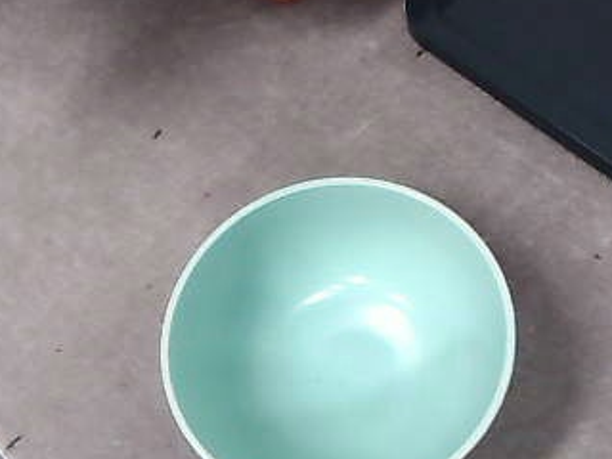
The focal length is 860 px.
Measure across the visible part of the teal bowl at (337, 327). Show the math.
True size ≈ 11.8 cm
Edges: (161, 344), (513, 344)
Size in the image = 513 - 161 = 352 px
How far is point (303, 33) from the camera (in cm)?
39.9
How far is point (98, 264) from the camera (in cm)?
39.5
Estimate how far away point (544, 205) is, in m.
0.342
